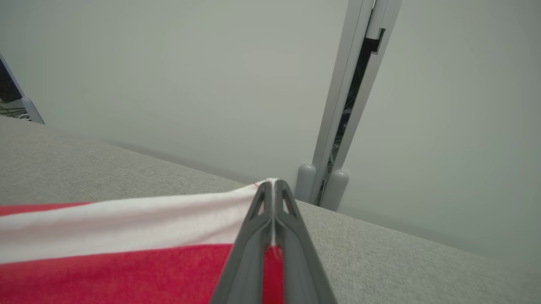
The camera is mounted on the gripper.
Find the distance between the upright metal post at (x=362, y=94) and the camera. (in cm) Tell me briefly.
The upright metal post at (x=362, y=94) has a depth from the camera of 36.2 centimeters.

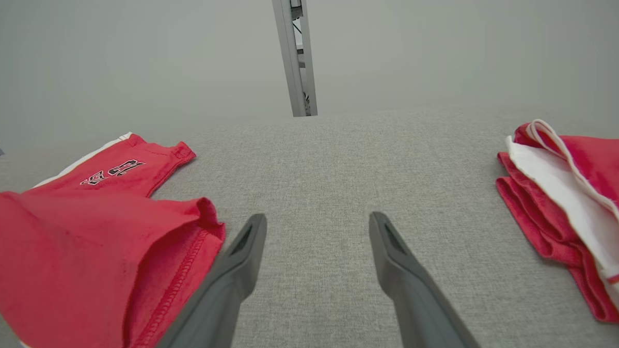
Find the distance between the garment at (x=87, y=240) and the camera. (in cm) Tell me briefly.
The garment at (x=87, y=240) has a depth from the camera of 16.3 centimeters.

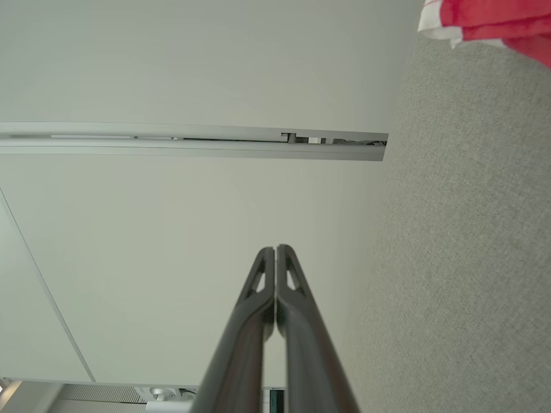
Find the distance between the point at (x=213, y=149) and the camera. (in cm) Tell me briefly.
The point at (x=213, y=149) has a depth from the camera of 68.6 centimeters.

